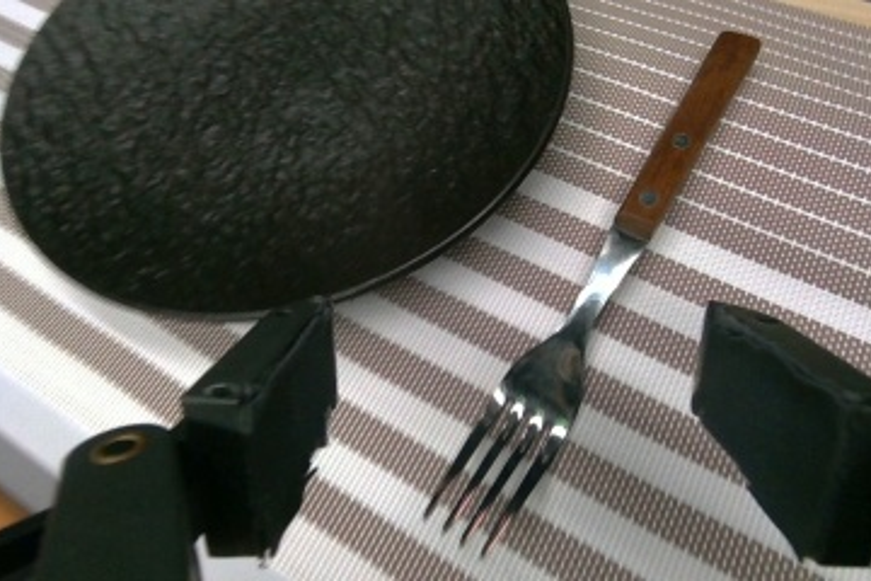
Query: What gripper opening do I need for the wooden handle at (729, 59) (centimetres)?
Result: 1.4
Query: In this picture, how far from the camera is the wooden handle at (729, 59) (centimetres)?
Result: 18.9
